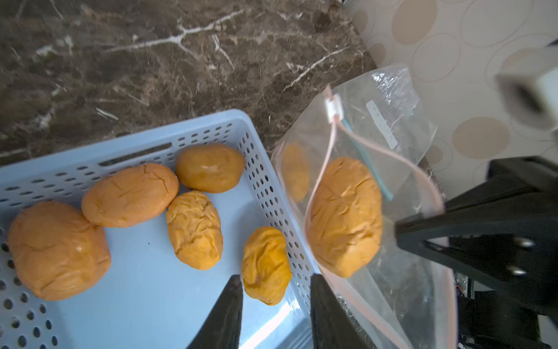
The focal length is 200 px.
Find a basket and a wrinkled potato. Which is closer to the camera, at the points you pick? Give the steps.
Basket: at (148, 306), depth ≈ 22.5 cm
Wrinkled potato: at (345, 218), depth ≈ 13.5 cm
Comparison: 13.5 < 22.5
Answer: wrinkled potato
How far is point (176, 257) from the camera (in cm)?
24.8
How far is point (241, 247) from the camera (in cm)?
28.4
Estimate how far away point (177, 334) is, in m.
0.231
